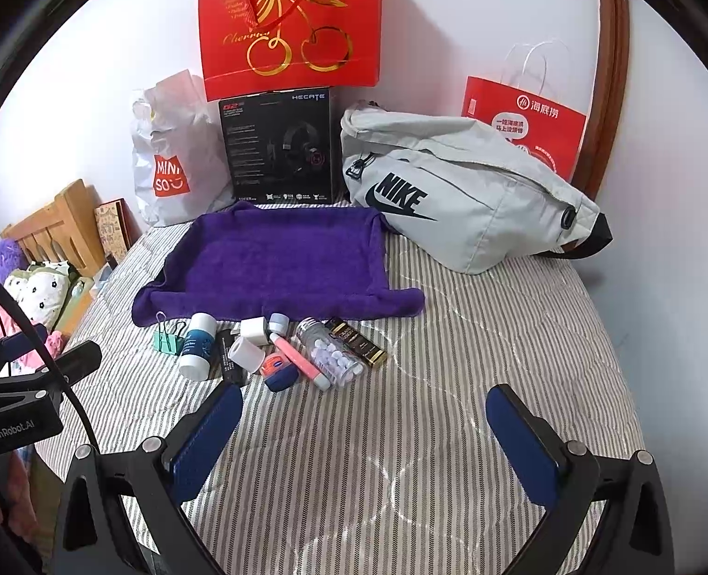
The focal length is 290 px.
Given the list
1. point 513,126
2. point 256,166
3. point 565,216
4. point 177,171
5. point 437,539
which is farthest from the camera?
point 256,166

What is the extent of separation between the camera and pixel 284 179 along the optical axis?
51.6cm

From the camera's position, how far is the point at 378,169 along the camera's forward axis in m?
0.440

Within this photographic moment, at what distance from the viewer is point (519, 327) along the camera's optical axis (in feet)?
1.082

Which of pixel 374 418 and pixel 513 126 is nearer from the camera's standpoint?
pixel 374 418

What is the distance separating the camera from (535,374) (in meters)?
0.279

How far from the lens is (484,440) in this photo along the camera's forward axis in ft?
0.755

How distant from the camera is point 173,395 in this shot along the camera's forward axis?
0.262 metres

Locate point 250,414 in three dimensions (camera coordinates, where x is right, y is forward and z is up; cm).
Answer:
(-10.5, 25.3, -12.6)

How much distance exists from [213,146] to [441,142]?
16.27 inches

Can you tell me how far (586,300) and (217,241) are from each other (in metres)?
0.648

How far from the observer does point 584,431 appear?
21.7 centimetres

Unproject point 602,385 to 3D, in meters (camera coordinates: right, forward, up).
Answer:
(0.330, 0.256, -0.126)

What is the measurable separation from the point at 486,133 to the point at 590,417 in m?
0.398

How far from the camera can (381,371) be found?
29.4 centimetres

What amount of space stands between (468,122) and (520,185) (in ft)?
0.431

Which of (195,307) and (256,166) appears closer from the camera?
(195,307)

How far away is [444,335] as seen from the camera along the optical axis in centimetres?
32.4

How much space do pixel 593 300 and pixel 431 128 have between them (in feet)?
1.638

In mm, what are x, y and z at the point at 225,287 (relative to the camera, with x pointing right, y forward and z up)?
(-183, 378, 1)

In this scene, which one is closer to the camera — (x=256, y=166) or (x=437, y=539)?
(x=437, y=539)

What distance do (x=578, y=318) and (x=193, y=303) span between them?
55.2cm

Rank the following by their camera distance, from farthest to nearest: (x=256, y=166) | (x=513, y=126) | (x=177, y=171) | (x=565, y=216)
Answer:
(x=256, y=166)
(x=177, y=171)
(x=513, y=126)
(x=565, y=216)
